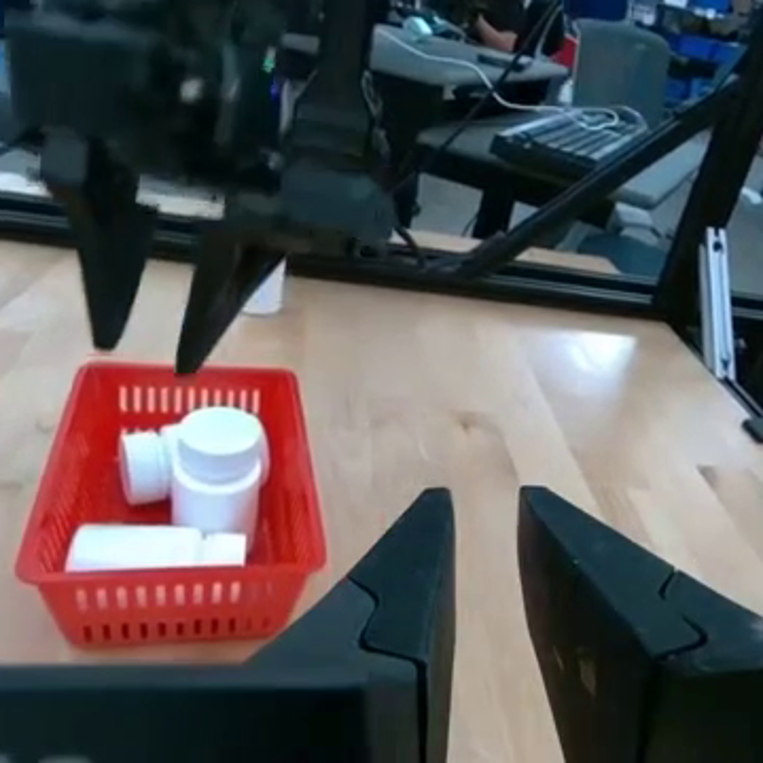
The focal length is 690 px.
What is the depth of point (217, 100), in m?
0.253
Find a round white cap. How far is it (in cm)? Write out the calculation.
Location: (221, 433)
Edge pixels: (177, 451), (263, 436)
Span in pixels = √((263 - 177)² + (451 - 436)²) = 87 px
Real span ≈ 3.8 cm
Distance = focal length · real span / span in pixels = 690 · 3.8 / 87 = 30.1 cm
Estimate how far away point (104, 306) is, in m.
0.304
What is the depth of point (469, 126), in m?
0.999
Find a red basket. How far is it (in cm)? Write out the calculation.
Location: (202, 602)
Edge pixels: (34, 504), (316, 504)
Span in pixels = 316 - 34 = 282 px
Real span ≈ 11.5 cm
Distance = focal length · real span / span in pixels = 690 · 11.5 / 282 = 28.1 cm
